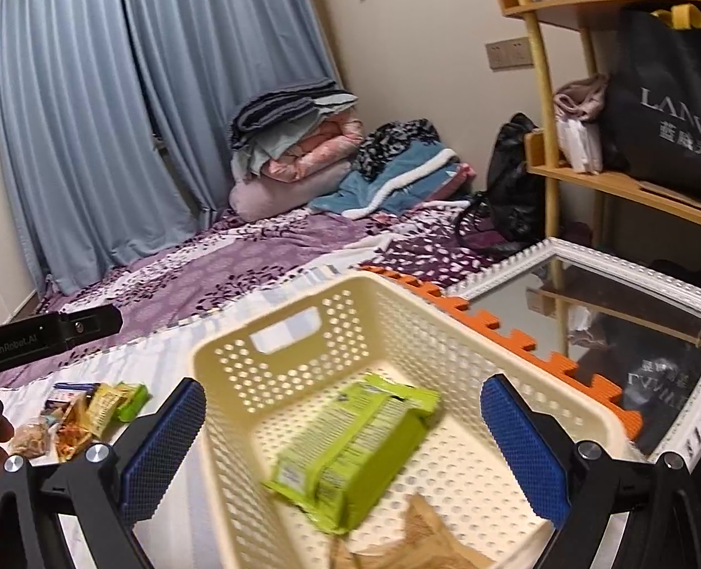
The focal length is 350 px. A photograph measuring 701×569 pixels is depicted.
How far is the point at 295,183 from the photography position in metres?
1.386

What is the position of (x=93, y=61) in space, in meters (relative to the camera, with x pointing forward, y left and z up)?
(1.016, 1.197, 1.042)

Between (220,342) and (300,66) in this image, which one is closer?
(220,342)

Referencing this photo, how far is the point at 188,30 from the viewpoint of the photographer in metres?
1.224

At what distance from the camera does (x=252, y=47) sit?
1431 millimetres

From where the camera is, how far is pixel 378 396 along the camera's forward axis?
0.275 m

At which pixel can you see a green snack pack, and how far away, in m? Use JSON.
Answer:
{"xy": [353, 452], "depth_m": 0.230}

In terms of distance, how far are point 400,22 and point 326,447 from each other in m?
1.455

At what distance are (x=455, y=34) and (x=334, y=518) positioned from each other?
1.256m

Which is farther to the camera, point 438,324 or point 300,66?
point 300,66

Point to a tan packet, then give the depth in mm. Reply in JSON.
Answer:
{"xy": [401, 567], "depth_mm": 140}

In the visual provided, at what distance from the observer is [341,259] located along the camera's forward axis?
90.2 cm

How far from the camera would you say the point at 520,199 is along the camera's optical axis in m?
0.713

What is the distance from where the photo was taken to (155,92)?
1.216 m

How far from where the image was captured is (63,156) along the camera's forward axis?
1132 millimetres

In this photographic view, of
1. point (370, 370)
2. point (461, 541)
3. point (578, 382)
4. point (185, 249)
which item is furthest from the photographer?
point (185, 249)

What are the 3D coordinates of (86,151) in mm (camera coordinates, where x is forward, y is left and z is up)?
(1190, 1249, 631)

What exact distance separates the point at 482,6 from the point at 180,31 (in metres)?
1.356

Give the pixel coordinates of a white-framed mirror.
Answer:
(625, 320)

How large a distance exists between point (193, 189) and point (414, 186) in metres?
1.013
